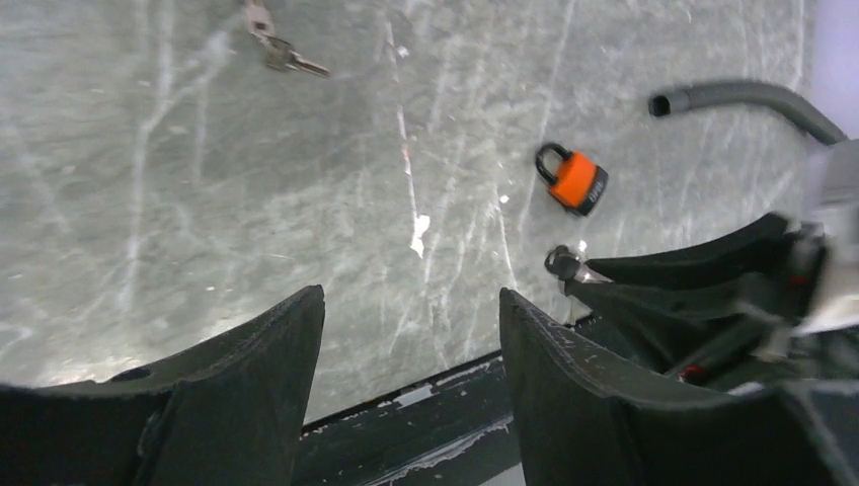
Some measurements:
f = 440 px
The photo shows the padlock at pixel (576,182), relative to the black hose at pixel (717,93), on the left.
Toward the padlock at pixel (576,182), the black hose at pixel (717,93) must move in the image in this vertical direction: down.
